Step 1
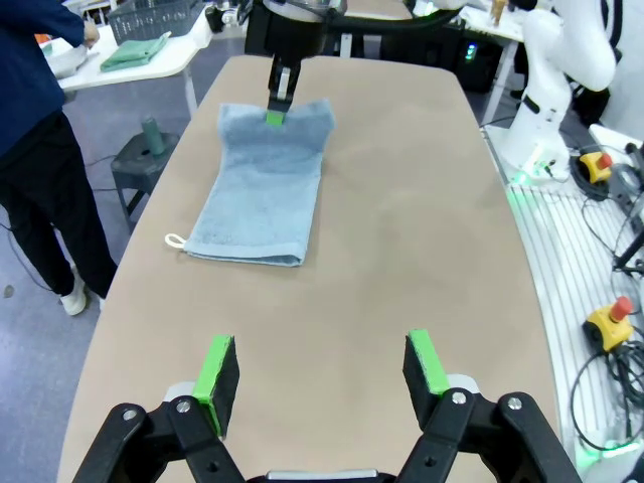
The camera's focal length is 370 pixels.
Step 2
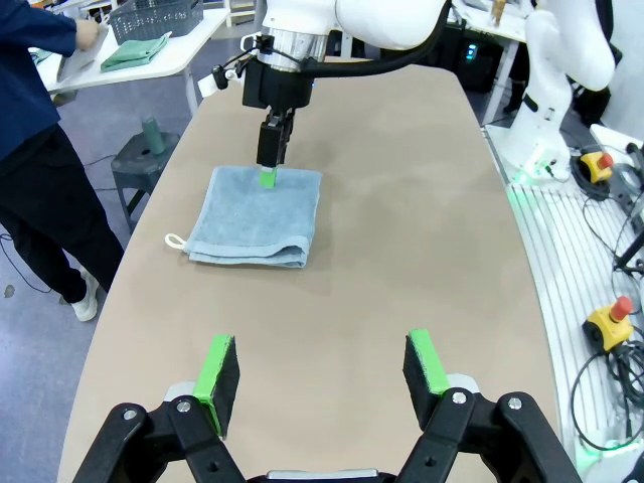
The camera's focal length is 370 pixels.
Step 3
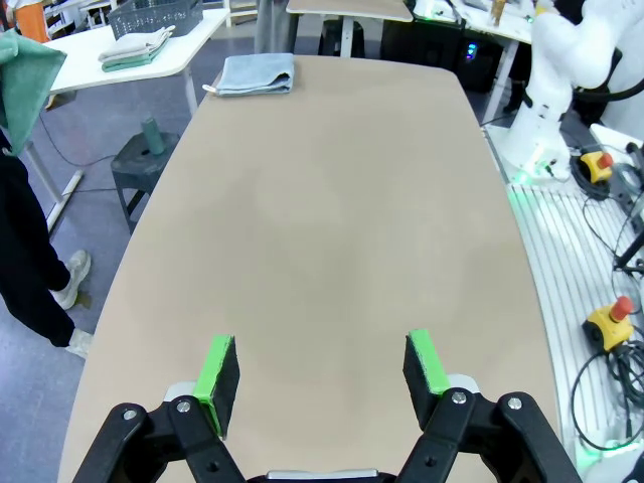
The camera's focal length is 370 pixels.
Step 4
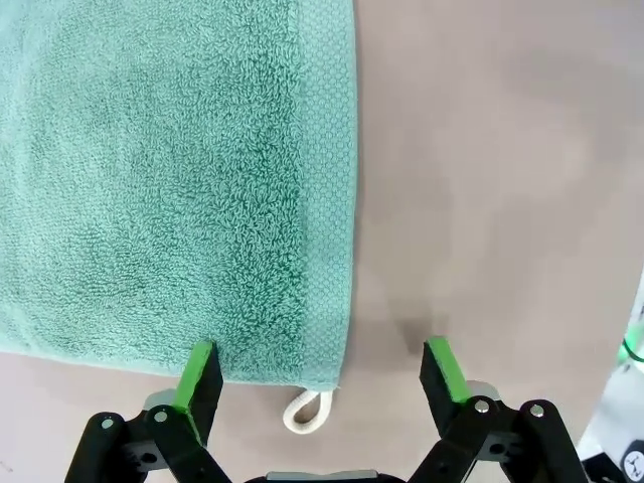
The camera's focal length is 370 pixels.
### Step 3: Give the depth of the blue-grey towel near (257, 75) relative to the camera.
75.9 cm

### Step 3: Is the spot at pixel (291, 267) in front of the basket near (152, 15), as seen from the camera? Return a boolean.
true

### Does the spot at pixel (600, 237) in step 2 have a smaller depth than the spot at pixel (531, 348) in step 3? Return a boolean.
false

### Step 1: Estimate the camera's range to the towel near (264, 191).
55.9 cm

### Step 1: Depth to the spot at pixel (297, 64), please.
37.5 cm

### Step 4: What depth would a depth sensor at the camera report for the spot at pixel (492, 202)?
12.8 cm

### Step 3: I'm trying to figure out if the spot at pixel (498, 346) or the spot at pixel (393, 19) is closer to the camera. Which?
the spot at pixel (498, 346)

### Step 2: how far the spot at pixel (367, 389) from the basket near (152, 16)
121.5 cm

